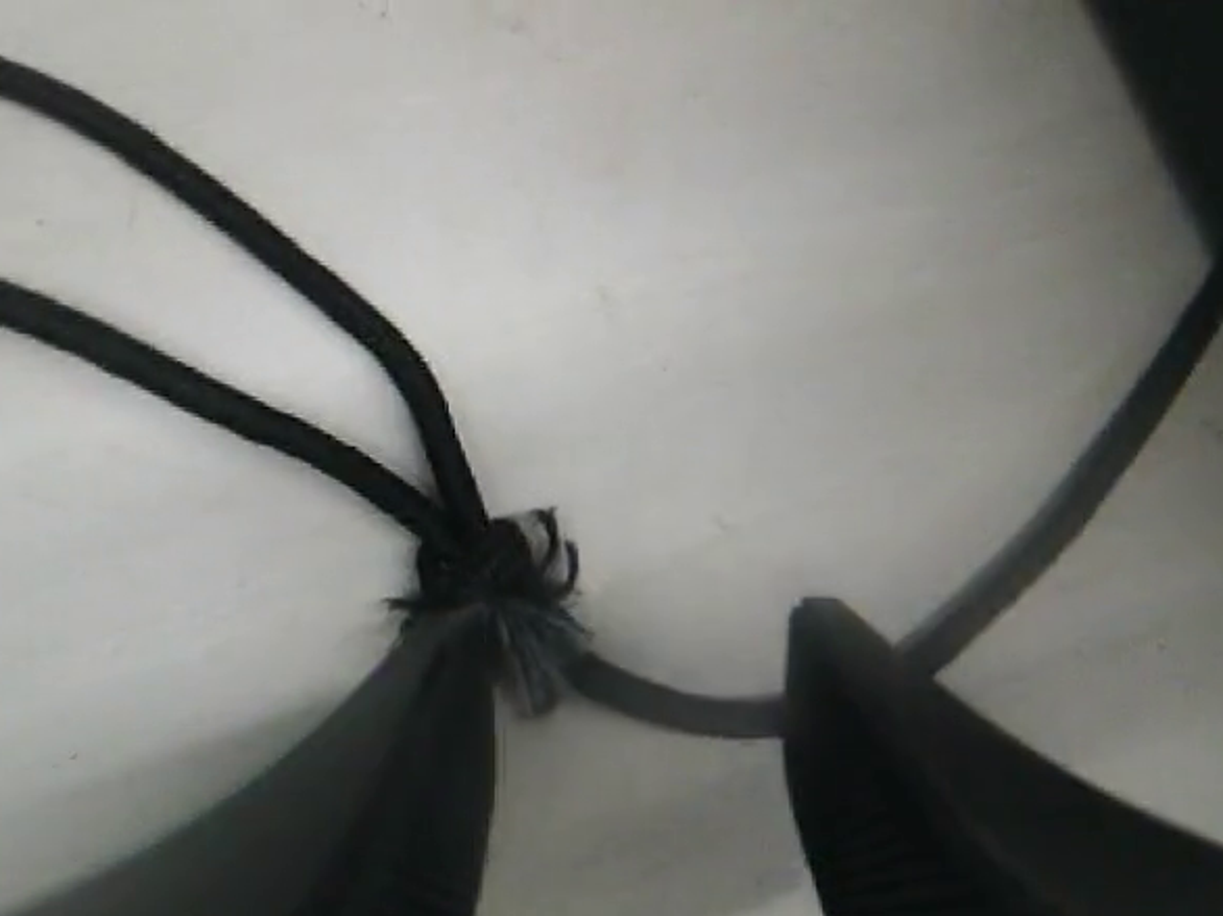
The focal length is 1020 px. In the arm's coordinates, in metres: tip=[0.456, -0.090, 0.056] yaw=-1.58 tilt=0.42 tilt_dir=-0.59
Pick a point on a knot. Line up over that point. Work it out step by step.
Knot: at (501, 574)
Where the gripper would land: (548, 622)
Offset right in the picture ≈ -0.009 m
Offset up in the picture ≈ 0.010 m
Picture right, in the arm's axes = (cos(yaw), sin(yaw)) = (cos(-1.58), sin(-1.58)) = (-0.009, -1.000)
Picture up, in the arm's axes = (-sin(yaw), cos(yaw)) = (1.000, -0.009)
Move = offset right × picture right + offset up × picture up = -0.009 × (-0.009, -1.000) + 0.010 × (1.000, -0.009) = (0.010, 0.009) m
Goal = tip + move = (0.456, -0.090) + (0.010, 0.009) = (0.466, -0.081) m
Distance to move = √(0.010² + 0.009²) = 0.013 m
Already lined up (within 0.02 m)? 0.013 < 0.02, so yes
